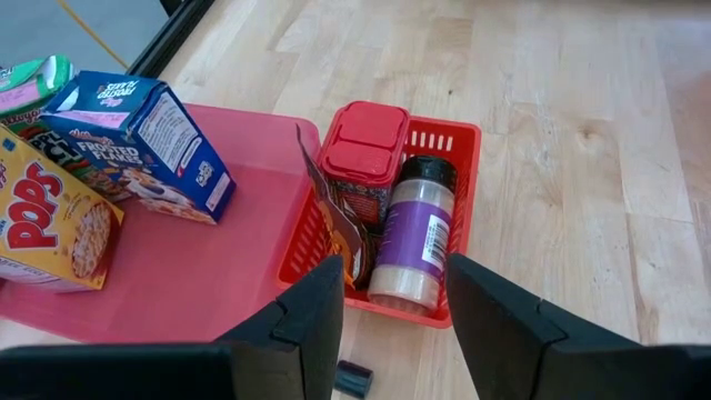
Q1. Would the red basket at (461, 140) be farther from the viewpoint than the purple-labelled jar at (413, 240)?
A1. Yes

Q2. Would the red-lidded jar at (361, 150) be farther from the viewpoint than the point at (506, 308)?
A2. Yes

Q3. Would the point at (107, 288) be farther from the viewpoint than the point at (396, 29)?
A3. No

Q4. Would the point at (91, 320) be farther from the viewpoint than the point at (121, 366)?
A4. Yes

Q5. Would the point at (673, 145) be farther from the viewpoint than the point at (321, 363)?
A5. Yes

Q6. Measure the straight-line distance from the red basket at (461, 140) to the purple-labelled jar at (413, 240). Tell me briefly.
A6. Somewhere around 9.2 centimetres.

